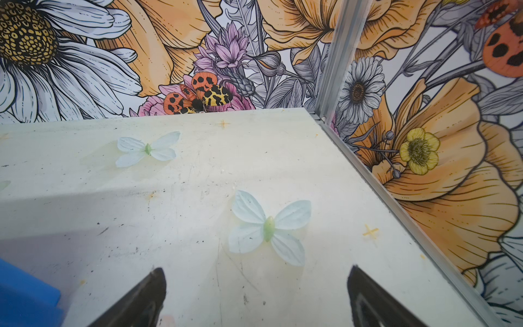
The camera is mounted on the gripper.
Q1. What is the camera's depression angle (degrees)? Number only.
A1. 41

